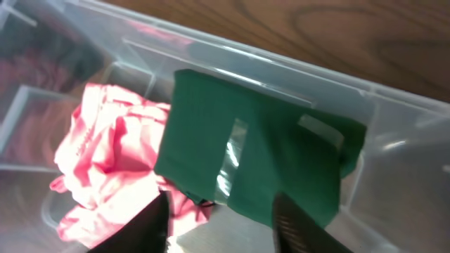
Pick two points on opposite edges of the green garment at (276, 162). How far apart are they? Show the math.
Physical size ≈ 15.6 cm
Edges: (166, 127), (339, 182)
Size in pixels = sqrt((339 - 166)^2 + (182 - 127)^2) = 182 px
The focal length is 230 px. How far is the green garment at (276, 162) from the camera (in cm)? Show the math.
Distance from the camera = focal length * physical size / size in pixels = 230 * 15.6 / 182 = 19.7 cm
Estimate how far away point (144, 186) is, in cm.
22.4
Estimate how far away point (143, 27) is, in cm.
18.0
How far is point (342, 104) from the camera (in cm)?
16.5
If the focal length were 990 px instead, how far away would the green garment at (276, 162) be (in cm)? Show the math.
Distance from the camera = focal length * physical size / size in pixels = 990 * 15.6 / 182 = 84.9 cm
